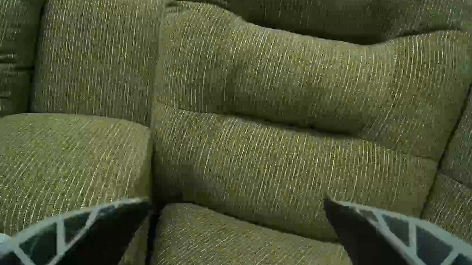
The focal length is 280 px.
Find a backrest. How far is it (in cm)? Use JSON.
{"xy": [319, 51], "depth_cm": 53.7}
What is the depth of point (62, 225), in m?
0.08
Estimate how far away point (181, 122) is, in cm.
58.0
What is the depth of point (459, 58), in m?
0.47
